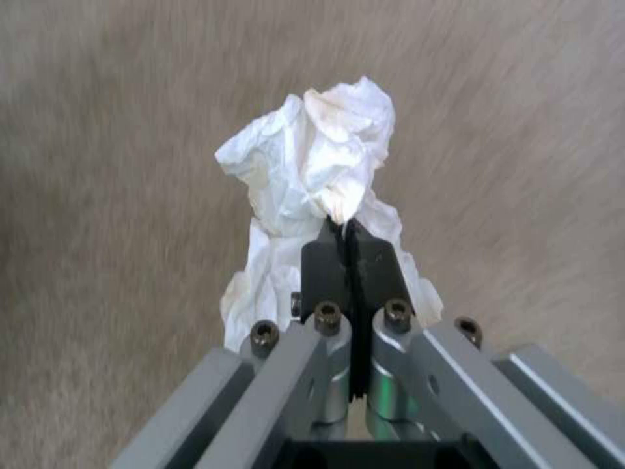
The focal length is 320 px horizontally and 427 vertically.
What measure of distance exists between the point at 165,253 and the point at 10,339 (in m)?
0.127

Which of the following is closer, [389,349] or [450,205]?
[389,349]

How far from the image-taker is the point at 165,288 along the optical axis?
23.0cm

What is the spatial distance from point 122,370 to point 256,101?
18.0 centimetres

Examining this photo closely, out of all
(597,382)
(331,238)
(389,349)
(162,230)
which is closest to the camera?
(389,349)

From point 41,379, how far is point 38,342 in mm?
21

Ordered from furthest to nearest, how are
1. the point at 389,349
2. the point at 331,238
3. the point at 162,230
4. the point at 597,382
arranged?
1. the point at 162,230
2. the point at 597,382
3. the point at 331,238
4. the point at 389,349

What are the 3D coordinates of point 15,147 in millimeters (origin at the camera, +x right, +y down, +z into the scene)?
(-264, -57, 276)

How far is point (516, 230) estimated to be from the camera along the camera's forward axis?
216 mm

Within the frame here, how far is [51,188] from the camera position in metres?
0.262

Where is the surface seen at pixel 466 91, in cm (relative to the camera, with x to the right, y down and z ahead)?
(11.5, -8.1, 24.0)

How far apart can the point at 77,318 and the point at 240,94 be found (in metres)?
0.179

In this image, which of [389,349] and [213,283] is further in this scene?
[213,283]

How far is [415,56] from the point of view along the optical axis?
0.818ft

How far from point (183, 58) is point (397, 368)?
0.271m

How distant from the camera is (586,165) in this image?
0.219m

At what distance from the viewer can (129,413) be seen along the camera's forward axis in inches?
8.35

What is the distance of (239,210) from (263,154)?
0.106 m

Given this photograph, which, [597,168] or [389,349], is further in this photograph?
[597,168]

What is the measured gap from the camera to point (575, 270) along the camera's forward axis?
0.681ft

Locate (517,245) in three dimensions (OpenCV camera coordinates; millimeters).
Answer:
(138, 6, 214)

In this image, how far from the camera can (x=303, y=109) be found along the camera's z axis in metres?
0.136

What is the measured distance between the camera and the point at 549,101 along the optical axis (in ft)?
0.756
